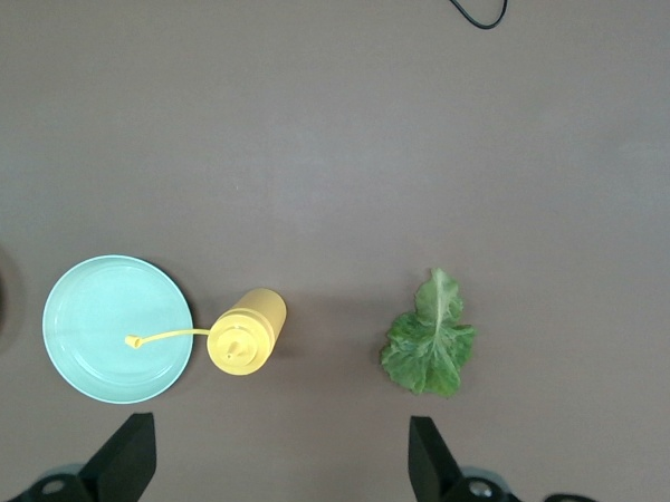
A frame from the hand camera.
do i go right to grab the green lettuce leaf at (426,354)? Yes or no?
Yes
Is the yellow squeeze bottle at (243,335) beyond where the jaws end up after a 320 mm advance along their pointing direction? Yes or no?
No
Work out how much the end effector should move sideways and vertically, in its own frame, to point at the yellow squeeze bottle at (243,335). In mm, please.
54 mm to the left / 30 mm down
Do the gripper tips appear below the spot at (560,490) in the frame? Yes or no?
No
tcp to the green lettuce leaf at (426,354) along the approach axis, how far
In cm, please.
39.0 cm
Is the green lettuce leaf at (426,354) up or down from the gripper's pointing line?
Down
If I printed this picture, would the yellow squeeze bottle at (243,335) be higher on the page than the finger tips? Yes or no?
Yes
